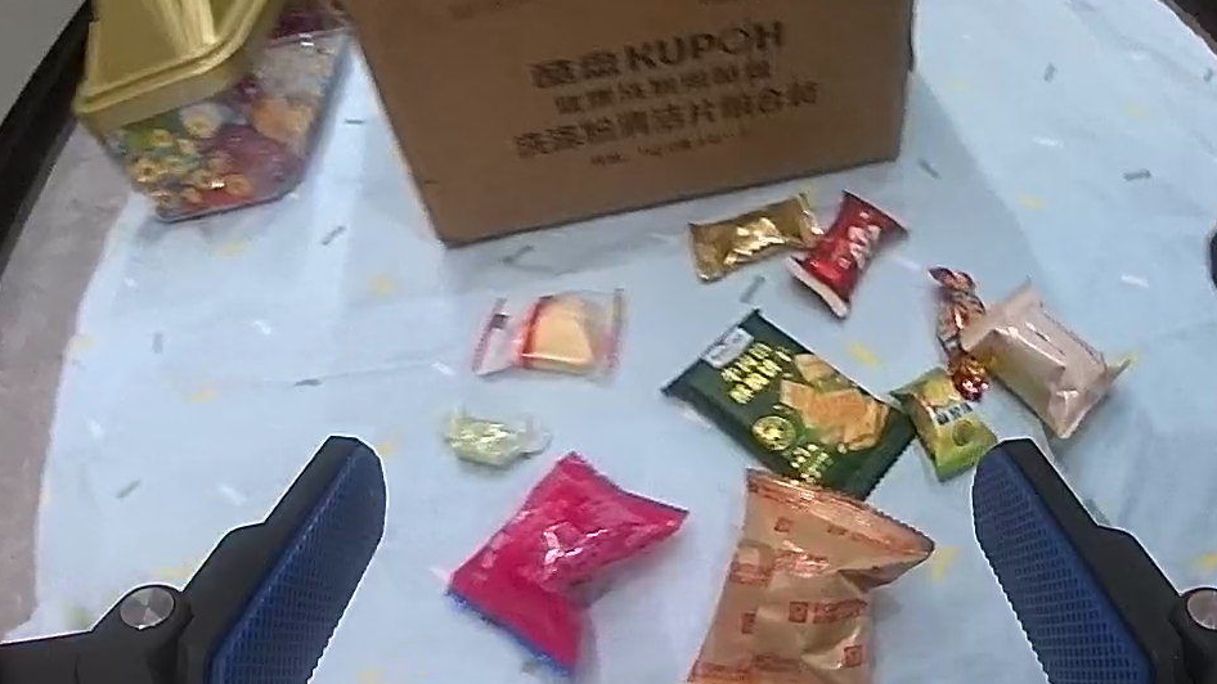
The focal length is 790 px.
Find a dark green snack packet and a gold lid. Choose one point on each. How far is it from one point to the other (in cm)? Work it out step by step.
Dark green snack packet: pixel (775, 396), depth ~ 29.7 cm
Gold lid: pixel (188, 1), depth ~ 35.9 cm
Offset across the image ~ 35.7 cm
Depth offset = 35.9 - 29.7 = 6.2 cm
Straight-line distance = sqrt(offset across the image**2 + depth offset**2) = sqrt(35.7**2 + 6.2**2) = 36.2 cm
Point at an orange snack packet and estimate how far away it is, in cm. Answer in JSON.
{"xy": [789, 639], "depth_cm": 21.8}
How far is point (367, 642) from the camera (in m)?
0.251
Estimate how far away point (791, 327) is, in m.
0.331
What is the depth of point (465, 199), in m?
0.358
